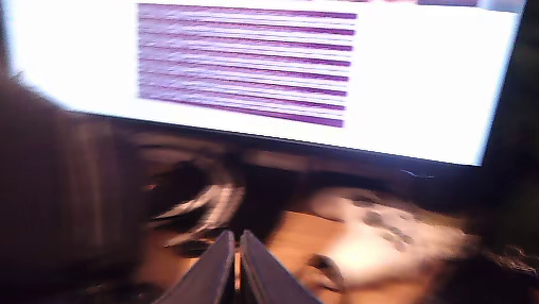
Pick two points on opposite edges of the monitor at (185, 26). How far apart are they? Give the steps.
Actual size: about 57.1 cm
Endpoints: (3, 26), (518, 26)
Size in pixels = 518 - 3 = 515 px
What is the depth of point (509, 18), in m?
0.411
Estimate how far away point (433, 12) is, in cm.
42.8
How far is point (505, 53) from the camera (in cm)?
42.1
